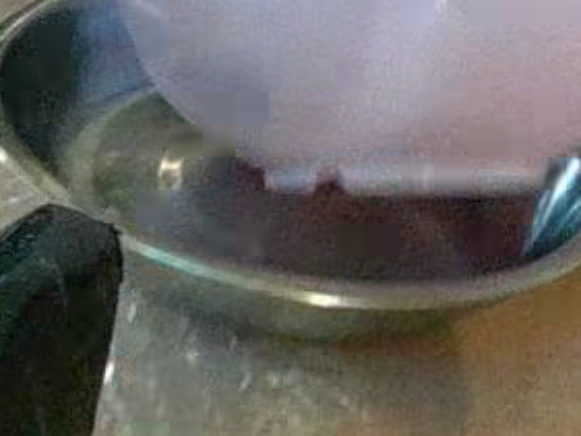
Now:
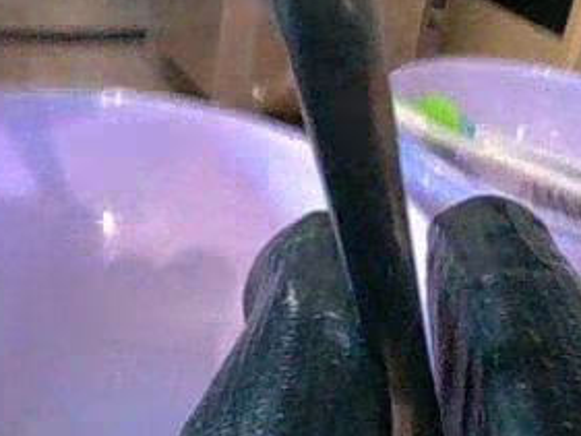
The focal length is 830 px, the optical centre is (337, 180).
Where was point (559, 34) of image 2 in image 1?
out of view
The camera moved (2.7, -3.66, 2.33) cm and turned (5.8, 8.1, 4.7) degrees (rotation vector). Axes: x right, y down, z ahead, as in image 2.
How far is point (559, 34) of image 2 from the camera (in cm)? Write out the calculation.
Same point in image 1: out of view, so can't triangulate
Estimated depth ≈ 39.1 cm
